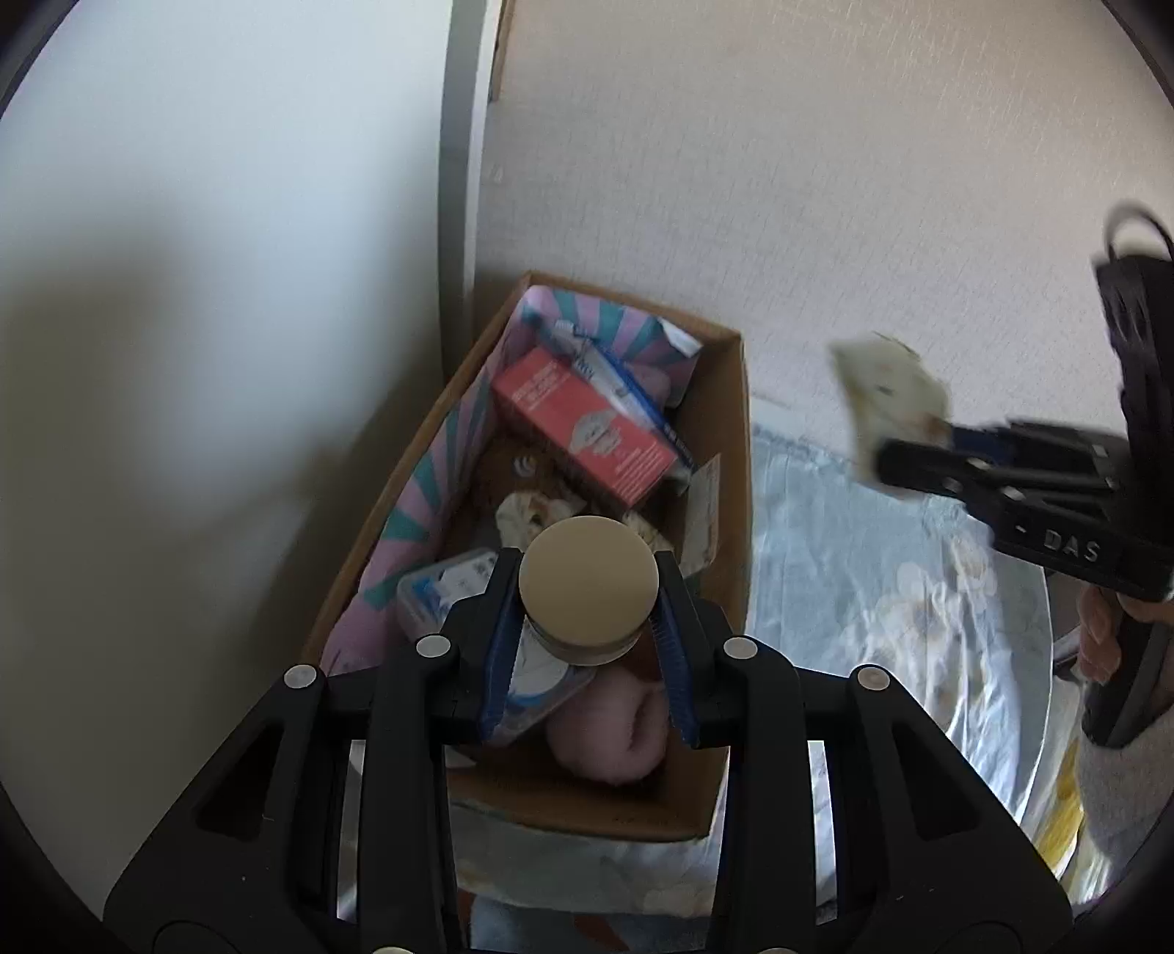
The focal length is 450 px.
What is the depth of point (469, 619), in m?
0.088
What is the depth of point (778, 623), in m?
0.355
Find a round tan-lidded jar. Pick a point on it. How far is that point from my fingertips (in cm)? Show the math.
Where the fingertips would meet: at (582, 594), depth ≈ 13.1 cm
Round tan-lidded jar: at (585, 591), depth ≈ 10.1 cm
Forward = object depth - fingertip depth = 10.1 - 13.1 = -3.0 cm
Right of the fingertips ≈ 0.1 cm
Down from the fingertips ≈ -0.9 cm
Straight-line distance = √(forward² + right² + down²) = √((-3.0)² + 0.1² + (-0.9)²) = 3.1 cm
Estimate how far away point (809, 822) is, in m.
0.039
